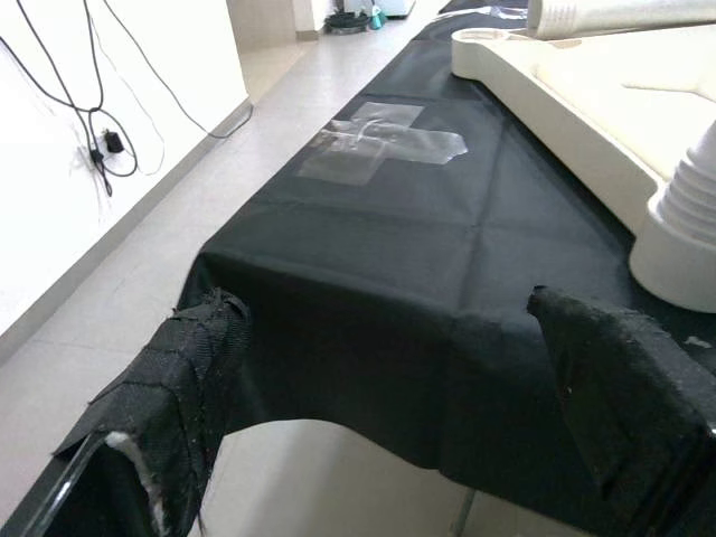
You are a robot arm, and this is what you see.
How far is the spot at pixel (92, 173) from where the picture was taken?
128.1 cm
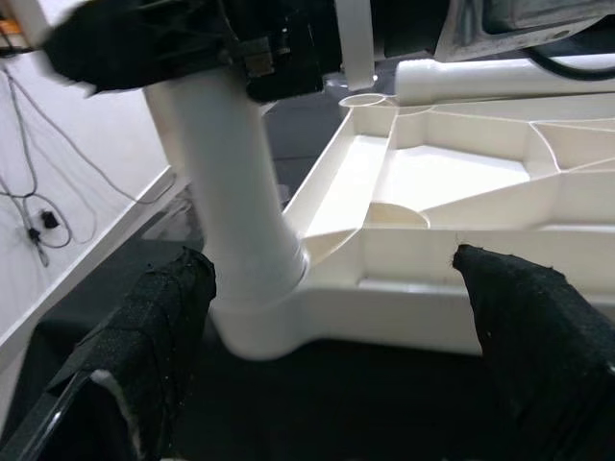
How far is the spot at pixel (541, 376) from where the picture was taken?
6.9 cm
